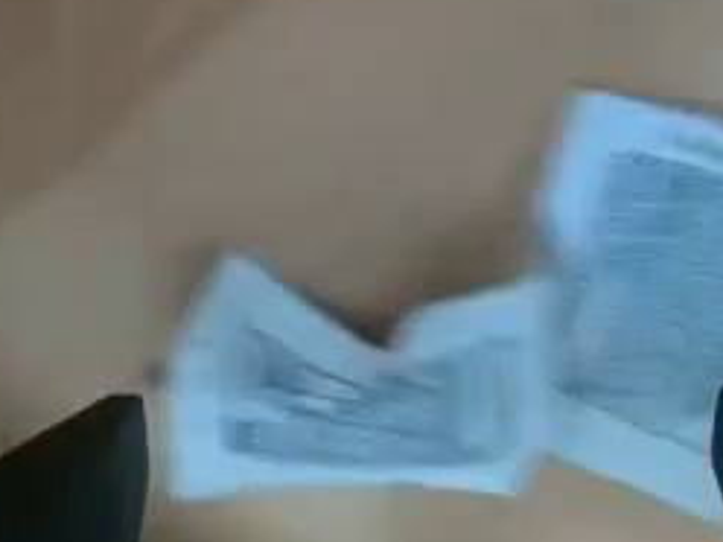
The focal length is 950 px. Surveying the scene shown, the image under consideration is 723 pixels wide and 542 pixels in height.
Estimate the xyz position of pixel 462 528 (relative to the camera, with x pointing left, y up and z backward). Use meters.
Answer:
(-0.016, -0.041, -0.151)

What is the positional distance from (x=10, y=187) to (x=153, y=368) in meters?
0.032

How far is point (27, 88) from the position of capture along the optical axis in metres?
0.097

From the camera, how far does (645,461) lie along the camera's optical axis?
0.132 m

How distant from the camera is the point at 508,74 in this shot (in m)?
0.098

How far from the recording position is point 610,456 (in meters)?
0.130

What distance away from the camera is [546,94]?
0.328 feet

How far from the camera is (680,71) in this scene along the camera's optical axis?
0.325 feet

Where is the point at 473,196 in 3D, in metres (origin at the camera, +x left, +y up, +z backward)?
(-0.013, 0.009, -0.108)

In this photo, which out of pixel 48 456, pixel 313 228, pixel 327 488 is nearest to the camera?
pixel 48 456

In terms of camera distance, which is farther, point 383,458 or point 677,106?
point 383,458

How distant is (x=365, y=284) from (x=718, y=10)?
0.049 metres

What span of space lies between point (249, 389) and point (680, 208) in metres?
0.056

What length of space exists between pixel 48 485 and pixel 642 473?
3.37 inches

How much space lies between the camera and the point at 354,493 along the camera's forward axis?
0.471ft

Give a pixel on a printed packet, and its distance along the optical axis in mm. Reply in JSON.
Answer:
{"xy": [345, 403], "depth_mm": 122}

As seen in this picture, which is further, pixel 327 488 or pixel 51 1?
pixel 327 488

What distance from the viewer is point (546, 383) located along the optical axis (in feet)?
0.393
